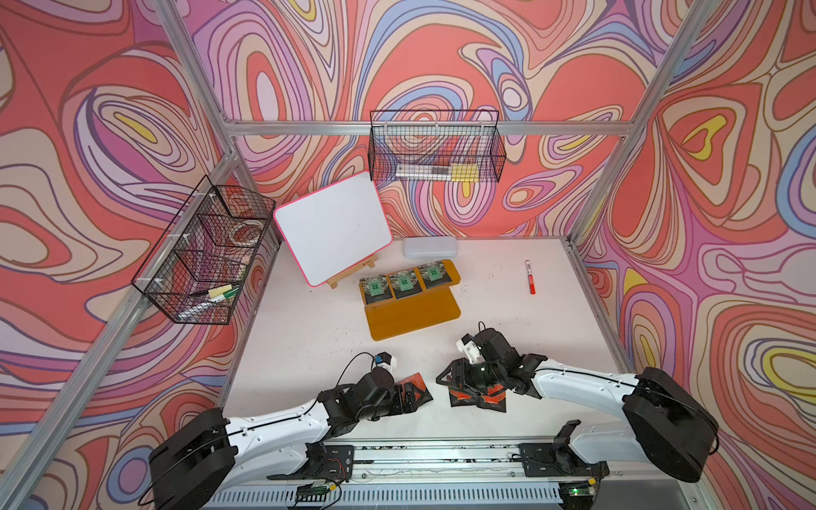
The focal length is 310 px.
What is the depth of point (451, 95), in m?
0.871
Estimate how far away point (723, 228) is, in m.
0.660
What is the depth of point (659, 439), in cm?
41.8
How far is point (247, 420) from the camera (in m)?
0.488
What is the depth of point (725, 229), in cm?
65.8
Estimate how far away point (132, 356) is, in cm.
62.6
